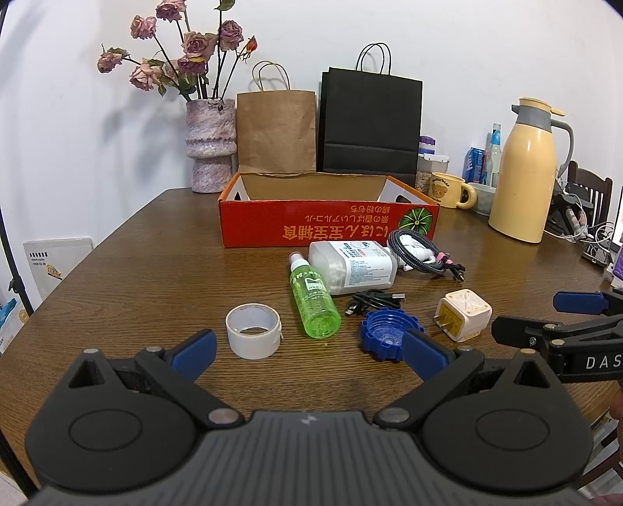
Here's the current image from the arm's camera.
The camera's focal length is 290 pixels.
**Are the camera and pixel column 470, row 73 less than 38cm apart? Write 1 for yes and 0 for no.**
0

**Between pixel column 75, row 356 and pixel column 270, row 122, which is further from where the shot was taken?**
pixel column 270, row 122

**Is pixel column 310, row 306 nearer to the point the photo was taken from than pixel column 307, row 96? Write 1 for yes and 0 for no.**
1

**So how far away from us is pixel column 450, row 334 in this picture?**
Estimated at 24.5cm.

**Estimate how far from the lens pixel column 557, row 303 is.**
Approximately 19.0cm.

